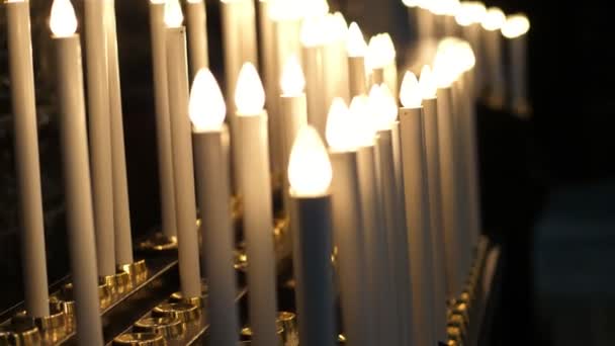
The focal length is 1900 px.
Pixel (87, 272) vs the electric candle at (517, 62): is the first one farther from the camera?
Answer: no
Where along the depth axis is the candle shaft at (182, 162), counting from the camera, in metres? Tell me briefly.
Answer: The camera is 1.44 m from the candle shaft at (182, 162).
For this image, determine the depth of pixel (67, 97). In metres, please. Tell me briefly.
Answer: Looks like 1.25 m.
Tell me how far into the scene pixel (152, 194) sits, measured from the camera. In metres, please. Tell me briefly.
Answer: It's 1.91 m away.
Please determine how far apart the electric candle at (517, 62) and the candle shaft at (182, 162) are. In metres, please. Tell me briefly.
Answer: Around 1.46 m, point to point.
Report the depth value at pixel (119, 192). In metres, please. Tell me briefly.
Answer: It's about 1.49 m away.
